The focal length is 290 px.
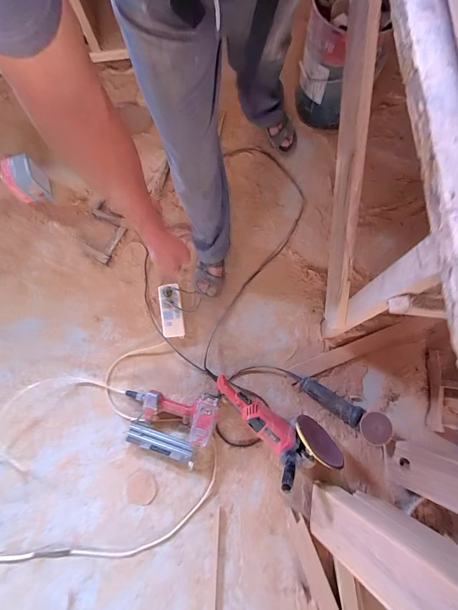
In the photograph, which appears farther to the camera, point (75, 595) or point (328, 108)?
point (328, 108)

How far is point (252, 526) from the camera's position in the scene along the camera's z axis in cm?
91.1

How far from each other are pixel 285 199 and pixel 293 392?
0.751 metres

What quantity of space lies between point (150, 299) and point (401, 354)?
36.56 inches

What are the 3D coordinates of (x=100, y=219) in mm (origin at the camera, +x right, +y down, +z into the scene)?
(-518, -345, 1162)

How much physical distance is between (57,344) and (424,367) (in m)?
1.335

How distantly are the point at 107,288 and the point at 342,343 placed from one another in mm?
892

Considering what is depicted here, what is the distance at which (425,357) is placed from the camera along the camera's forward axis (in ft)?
3.440

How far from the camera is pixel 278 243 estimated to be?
1.118 metres

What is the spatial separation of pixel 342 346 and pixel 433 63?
0.779m

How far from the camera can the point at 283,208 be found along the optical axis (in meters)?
1.162

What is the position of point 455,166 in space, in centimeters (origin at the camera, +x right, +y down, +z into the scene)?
(32.6, -19.9, 41.7)

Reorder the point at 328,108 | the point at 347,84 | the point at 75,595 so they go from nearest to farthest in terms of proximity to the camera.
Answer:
the point at 347,84 < the point at 75,595 < the point at 328,108

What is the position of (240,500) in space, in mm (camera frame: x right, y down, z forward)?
(36, 630, 934)

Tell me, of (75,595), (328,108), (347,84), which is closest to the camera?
(347,84)

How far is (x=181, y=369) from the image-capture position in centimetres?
102.7

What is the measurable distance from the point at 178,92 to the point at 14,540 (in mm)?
1328

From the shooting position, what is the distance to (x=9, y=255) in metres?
1.146

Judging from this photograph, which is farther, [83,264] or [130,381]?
[83,264]

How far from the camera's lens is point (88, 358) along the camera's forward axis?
3.440 ft

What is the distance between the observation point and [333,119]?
117.4 cm

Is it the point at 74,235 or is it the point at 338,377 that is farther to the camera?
the point at 74,235

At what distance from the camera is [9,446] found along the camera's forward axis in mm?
978
